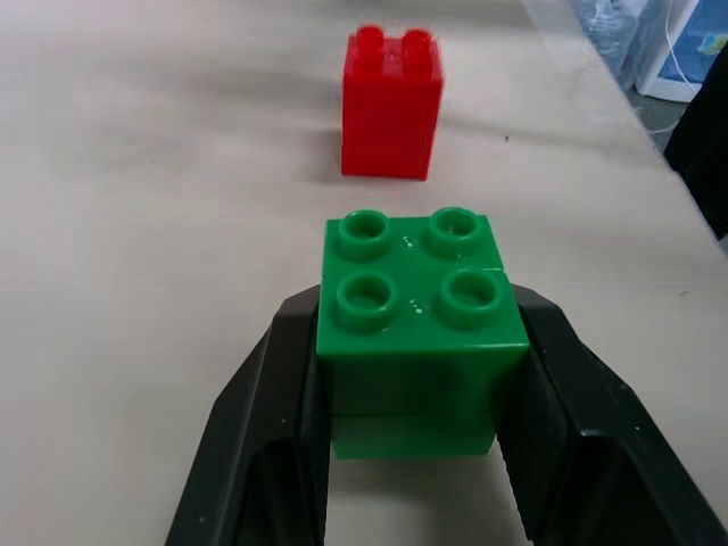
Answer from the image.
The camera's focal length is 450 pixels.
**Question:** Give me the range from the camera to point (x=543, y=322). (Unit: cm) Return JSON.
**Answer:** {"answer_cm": 7.5}

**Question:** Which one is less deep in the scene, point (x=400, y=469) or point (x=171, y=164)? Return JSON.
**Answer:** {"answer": "point (x=400, y=469)"}

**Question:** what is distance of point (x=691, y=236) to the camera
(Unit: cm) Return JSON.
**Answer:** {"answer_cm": 15.2}

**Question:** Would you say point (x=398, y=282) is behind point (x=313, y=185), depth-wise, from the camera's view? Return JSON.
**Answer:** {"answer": false}

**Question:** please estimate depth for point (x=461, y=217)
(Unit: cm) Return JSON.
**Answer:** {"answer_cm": 8.5}

